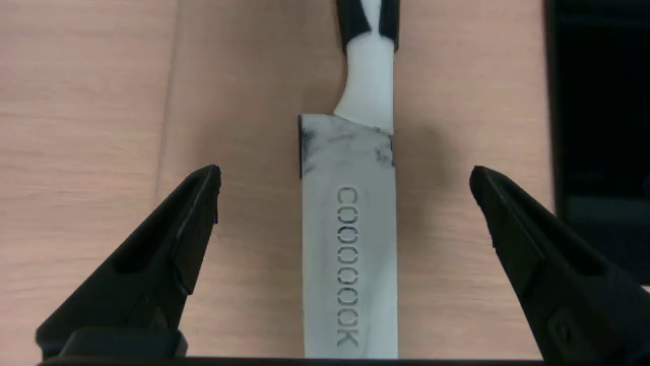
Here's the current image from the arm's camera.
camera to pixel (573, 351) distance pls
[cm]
The estimated depth of pixel (573, 351) from the camera is 7.3 centimetres.
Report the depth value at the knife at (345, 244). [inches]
The camera is separated from the knife at (345, 244) by 5.8 inches.
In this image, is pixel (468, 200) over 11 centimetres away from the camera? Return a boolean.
True
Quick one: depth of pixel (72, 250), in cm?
Pixel (72, 250) has a depth from the camera of 16.3 centimetres.
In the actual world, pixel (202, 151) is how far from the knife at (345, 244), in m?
The real-world distance between pixel (202, 151) and the knife at (345, 244) is approximately 0.088 metres.
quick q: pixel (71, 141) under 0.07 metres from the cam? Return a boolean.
False
